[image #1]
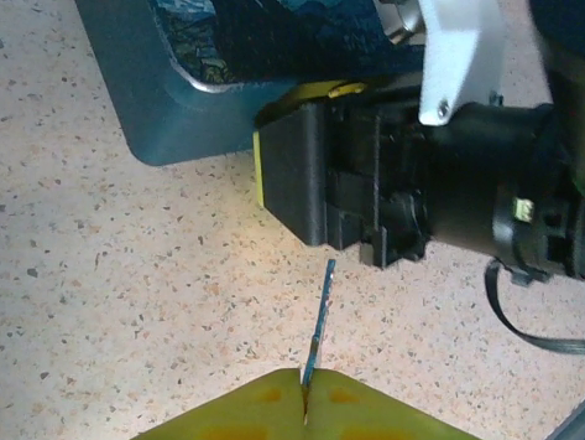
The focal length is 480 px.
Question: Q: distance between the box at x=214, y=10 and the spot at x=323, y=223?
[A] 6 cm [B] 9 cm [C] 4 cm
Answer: B

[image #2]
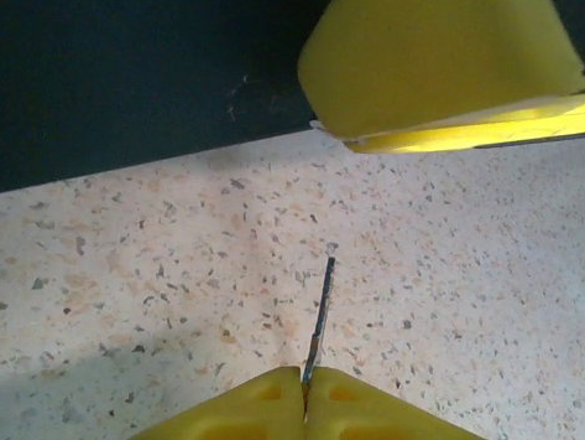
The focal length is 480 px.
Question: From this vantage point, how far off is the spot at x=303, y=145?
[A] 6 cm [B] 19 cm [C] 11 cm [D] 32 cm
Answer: B

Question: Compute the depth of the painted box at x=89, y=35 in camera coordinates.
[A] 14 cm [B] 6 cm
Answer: B

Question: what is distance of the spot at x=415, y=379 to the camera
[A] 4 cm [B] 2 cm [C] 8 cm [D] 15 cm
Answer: D

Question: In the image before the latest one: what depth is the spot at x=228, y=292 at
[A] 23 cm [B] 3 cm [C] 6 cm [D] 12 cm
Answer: A

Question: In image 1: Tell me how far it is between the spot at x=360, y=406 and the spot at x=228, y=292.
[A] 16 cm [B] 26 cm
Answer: A

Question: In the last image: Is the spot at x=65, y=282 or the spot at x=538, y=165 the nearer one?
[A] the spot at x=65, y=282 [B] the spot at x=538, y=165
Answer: A

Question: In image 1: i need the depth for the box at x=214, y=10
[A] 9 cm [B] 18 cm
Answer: B

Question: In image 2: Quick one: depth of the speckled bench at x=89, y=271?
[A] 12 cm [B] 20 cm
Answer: A

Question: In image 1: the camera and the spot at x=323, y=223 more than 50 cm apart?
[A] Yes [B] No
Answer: B

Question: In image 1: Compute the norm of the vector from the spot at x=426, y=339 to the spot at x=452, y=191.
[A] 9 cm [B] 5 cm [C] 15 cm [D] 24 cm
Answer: C

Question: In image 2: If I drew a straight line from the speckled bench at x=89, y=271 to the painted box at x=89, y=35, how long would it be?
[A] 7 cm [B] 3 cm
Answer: A

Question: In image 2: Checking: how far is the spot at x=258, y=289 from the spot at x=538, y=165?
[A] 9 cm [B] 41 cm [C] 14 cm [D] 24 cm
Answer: D

